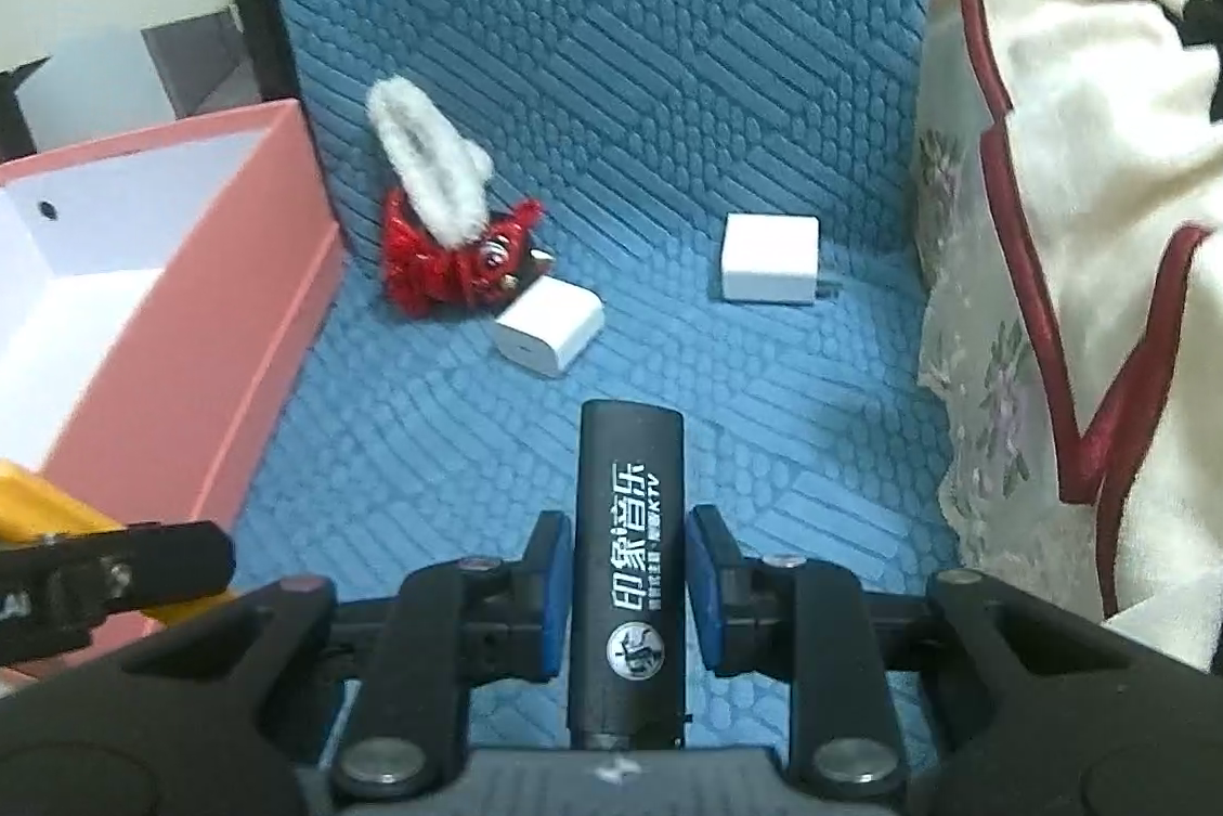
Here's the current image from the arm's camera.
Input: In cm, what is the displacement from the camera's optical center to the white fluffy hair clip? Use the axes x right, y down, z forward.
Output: [-10.0, -9.7, 43.0]
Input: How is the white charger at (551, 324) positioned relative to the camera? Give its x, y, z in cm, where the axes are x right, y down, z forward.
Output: [-3.7, -1.2, 41.3]
